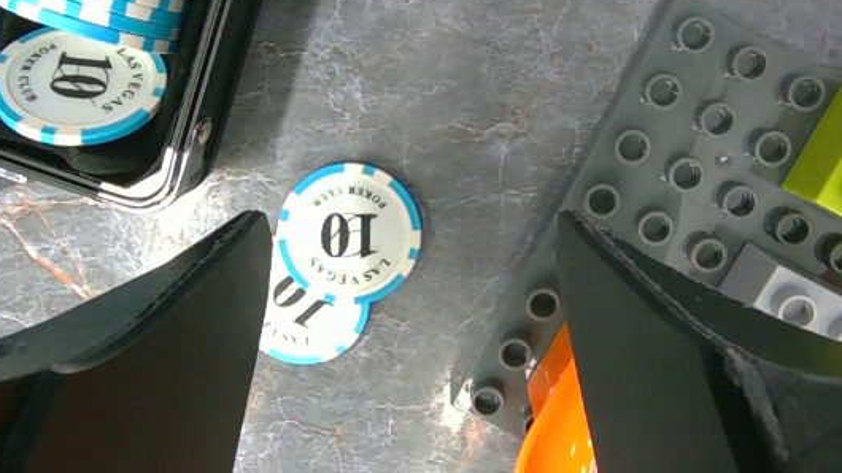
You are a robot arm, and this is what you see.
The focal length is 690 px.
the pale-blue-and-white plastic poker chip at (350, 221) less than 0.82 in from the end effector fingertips nope
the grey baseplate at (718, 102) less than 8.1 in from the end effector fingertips yep
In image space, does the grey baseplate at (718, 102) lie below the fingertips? nope
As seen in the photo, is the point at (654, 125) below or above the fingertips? above
